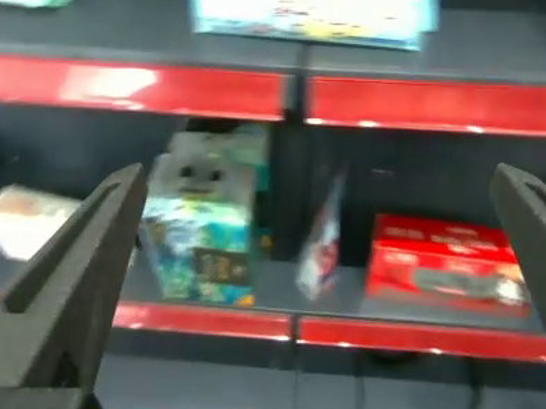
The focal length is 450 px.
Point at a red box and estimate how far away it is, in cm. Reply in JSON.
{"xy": [447, 266], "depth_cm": 62.1}
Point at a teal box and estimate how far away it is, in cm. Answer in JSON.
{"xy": [197, 230], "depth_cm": 55.1}
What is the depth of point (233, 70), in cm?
37.7
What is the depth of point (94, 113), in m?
0.778
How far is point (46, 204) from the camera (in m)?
0.686
